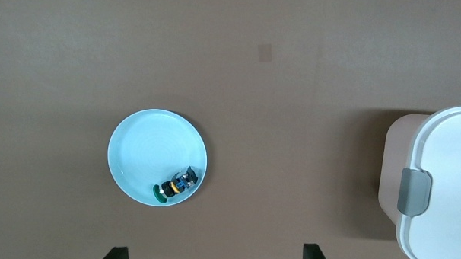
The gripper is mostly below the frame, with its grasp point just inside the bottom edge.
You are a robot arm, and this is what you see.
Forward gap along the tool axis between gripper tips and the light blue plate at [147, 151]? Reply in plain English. Approx. 39.4 cm.
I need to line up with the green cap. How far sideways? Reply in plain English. I'd say 10.0 cm left.
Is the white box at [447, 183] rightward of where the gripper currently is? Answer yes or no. Yes.
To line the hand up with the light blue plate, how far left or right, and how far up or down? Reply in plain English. Shift 15.8 cm left and 0.5 cm up.
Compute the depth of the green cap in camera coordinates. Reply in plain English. Estimated at 52.5 cm.
